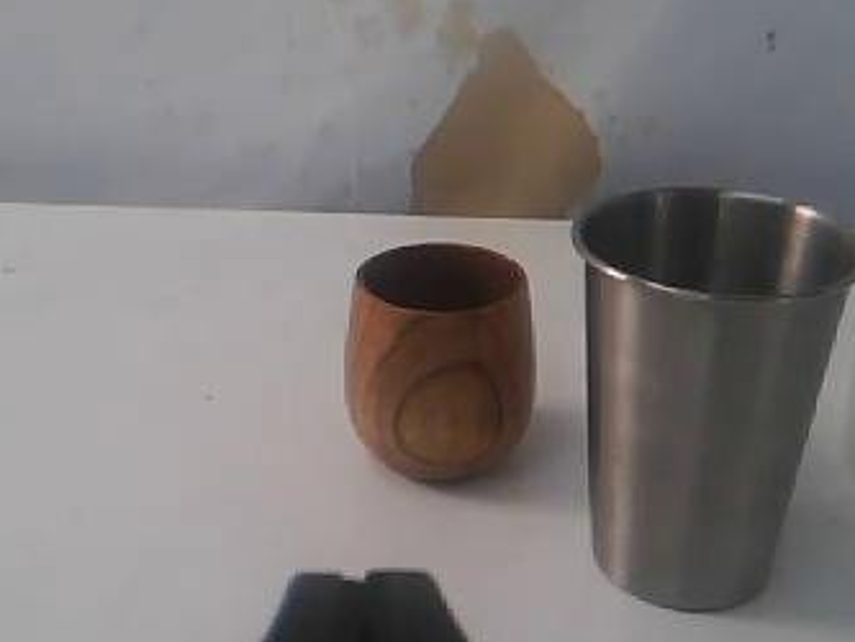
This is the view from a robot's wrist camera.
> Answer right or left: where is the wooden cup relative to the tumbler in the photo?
left
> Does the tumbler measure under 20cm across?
yes
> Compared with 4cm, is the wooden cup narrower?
no
